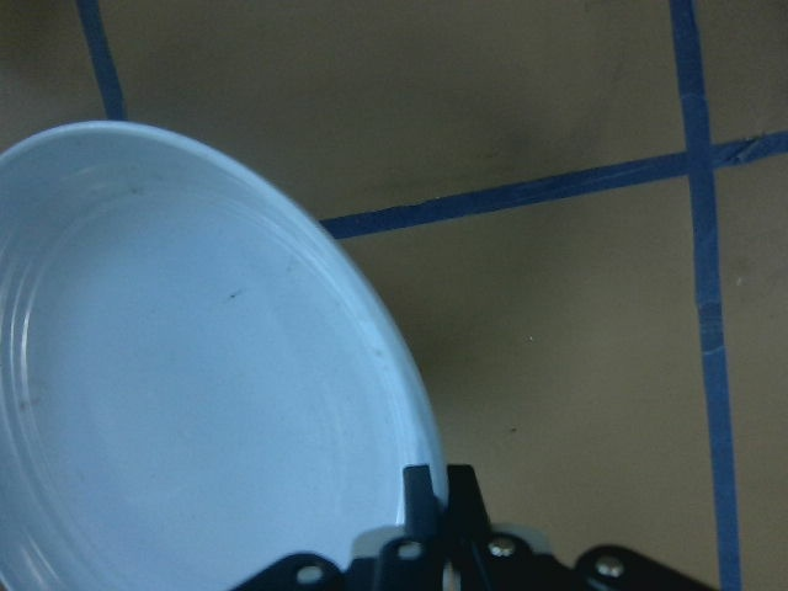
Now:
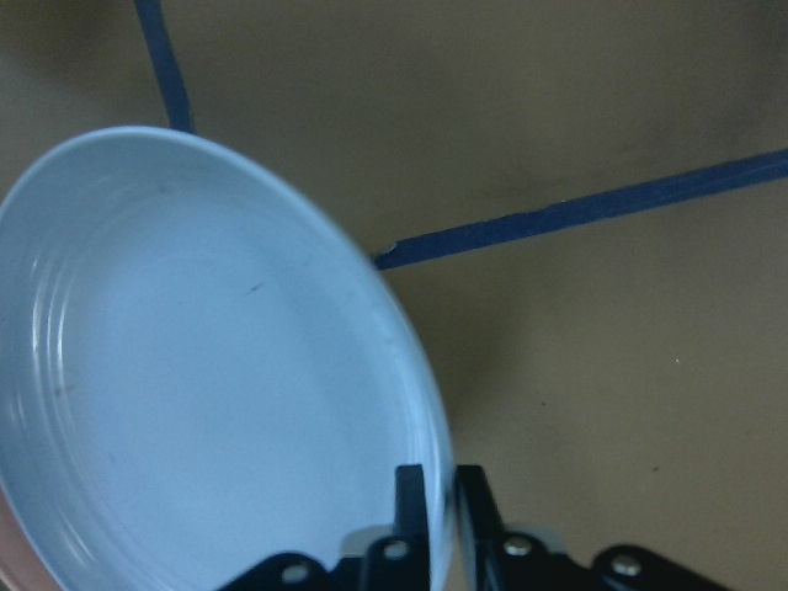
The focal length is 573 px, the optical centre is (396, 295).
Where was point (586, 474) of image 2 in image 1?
[455, 431]
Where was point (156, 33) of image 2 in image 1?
[96, 34]
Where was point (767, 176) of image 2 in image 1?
[606, 185]
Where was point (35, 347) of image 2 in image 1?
out of view
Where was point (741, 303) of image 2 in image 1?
[584, 291]
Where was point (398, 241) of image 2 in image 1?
hidden
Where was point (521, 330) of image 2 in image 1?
[401, 306]
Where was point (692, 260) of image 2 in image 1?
[543, 253]
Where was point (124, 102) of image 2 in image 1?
[67, 92]
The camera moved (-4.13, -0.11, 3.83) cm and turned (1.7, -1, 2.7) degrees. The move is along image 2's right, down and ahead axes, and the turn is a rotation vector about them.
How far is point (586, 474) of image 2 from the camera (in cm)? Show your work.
Same point in image 1: (455, 431)
Lens distortion: small
Without the rotation = (455, 431) rotated by (-1.7, 1, -2.7) degrees = (472, 446)
Shift in x = 472 - 586 = -114 px
Pixels from centre = 472 - 396 = 76 px
Depth = (focal length · move right - pixels from centre · move ahead) / shift = (573 · (-4.13) - 76 · 3.83) / (-114) = (-2366.49 - 291.08) / (-114) = -2657.57 / (-114) = 23.3 cm
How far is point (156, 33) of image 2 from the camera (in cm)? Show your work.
Same point in image 1: (96, 34)
Lens distortion: small
Without the rotation = (96, 34) rotated by (-1.7, 1, -2.7) degrees = (101, 70)
Shift in x = 101 - 156 = -55 px
Pixels from centre = 101 - 396 = -295 px
Depth = (focal length · move right - pixels from centre · move ahead) / shift = (573 · (-4.13) - (-295) · 3.83) / (-55) = (-2366.49 - (-1129.85)) / (-55) = -1236.64 / (-55) = 22.5 cm
